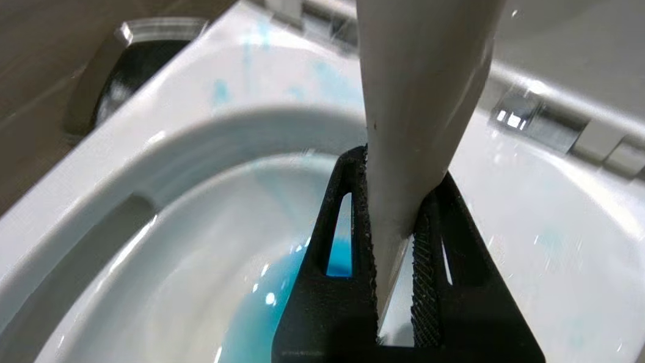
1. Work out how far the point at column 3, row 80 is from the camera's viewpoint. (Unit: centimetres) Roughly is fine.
52 centimetres
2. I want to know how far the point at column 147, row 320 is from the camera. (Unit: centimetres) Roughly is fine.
36 centimetres
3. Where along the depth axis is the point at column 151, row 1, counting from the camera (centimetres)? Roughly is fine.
60 centimetres
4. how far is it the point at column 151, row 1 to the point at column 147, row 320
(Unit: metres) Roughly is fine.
0.47 metres
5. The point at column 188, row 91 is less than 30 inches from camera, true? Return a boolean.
true
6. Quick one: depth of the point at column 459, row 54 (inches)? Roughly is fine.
3 inches
